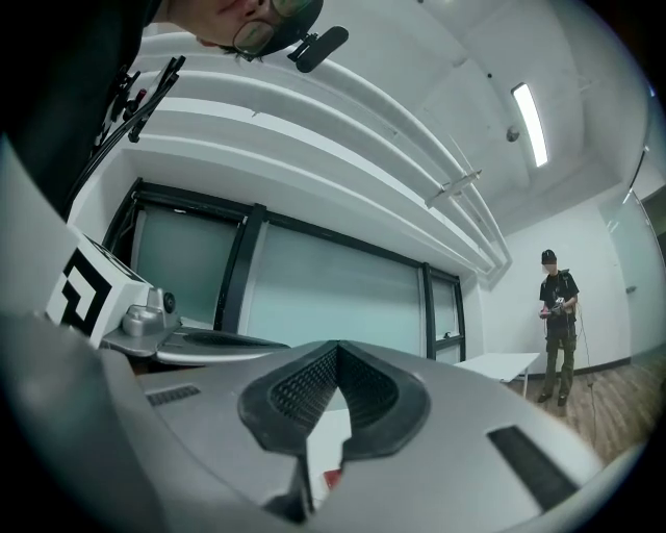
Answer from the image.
Q: Tell me the distance from the viewpoint to the point at [363, 315]. Give it in inches. Tell me briefly.
A: 45.6 in or so.
Q: What depth would a depth sensor at the camera report for the point at [367, 208] (inches)? Tell me briefly.
A: About 38.3 in from the camera.
Q: Between the point at [348, 289] and the point at [439, 346], which is at greater depth? Tell me briefly.
A: Looks like the point at [439, 346].
Q: How much distance separates the camera from the point at [463, 185] (inches)? Tell me briefly.
A: 31.1 in or so.
Q: How much distance separates the camera from the point at [438, 341] (inches)? Answer in a sentence.
A: The camera is 56.6 in from the point at [438, 341].
Q: How far is the point at [296, 251] from where the picture was taken (inches)? Tell me briefly.
A: Somewhere near 40.7 in.
Q: Give the 3D distance separating the point at [439, 346] and the point at [348, 289]. Give it in inches. Answer in a sentence.
A: That's roughly 52.7 in.
Q: Quick check: how far is the point at [463, 185] from the point at [296, 251] (inches)? Tell me briefly.
A: Best guess: 47.1 in.
